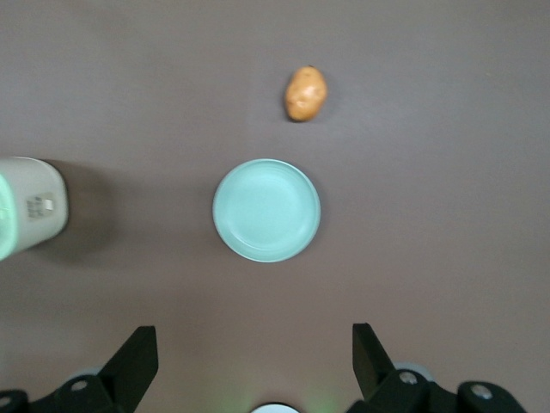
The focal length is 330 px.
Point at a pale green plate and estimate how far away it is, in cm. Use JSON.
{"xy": [266, 210], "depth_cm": 63.7}
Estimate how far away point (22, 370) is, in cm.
72.3
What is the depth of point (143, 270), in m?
0.674
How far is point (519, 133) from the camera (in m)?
0.610
